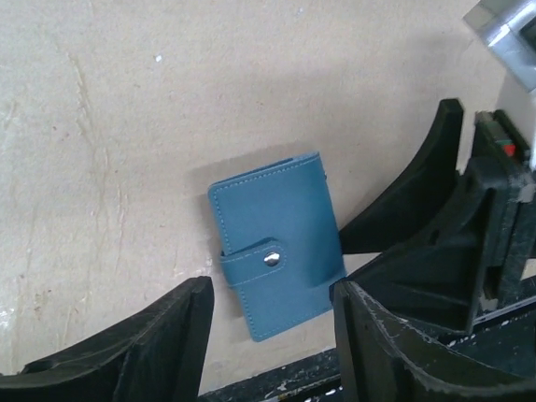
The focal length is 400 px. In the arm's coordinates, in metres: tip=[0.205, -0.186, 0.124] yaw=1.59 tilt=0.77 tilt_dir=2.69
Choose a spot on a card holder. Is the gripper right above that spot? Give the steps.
Card holder: at (280, 260)
Where the gripper would land: (206, 229)
Error right in the image: about 0.041 m
Error up in the image: about -0.018 m
Image right, in the arm's axes = (cos(yaw), sin(yaw)) = (cos(1.59), sin(1.59)) = (-0.019, 1.000)
Image up, in the arm's axes = (-sin(yaw), cos(yaw)) = (-1.000, -0.019)
Move = error right * image right + error up * image up = 0.041 * (-0.019, 1.000) + (-0.018) * (-1.000, -0.019) = (0.017, 0.041) m
Target = tip + move = (0.205, -0.186) + (0.017, 0.041) = (0.222, -0.145) m
Length of the move = sqrt(0.017^2 + 0.041^2) = 0.044 m
Lined up (within 0.02 m)? 0.044 >= 0.02, so no
